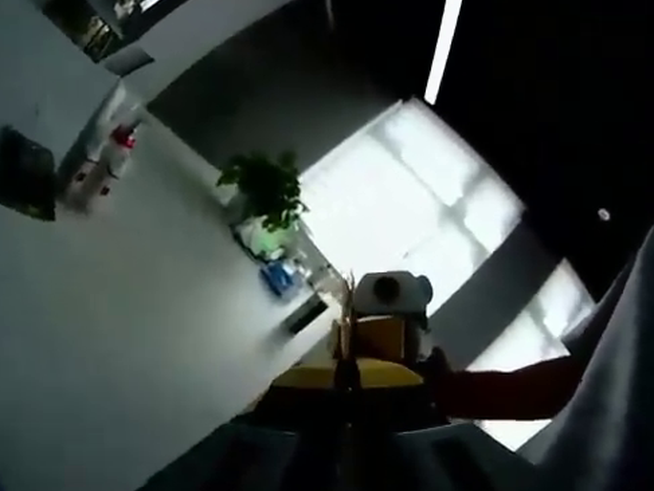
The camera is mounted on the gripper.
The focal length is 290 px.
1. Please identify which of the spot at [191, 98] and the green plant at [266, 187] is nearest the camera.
That would be the green plant at [266, 187].
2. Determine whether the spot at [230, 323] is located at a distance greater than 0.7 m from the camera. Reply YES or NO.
NO
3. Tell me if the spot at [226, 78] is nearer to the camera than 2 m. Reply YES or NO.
NO
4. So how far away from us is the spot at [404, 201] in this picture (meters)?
It's roughly 2.58 m from the lens.
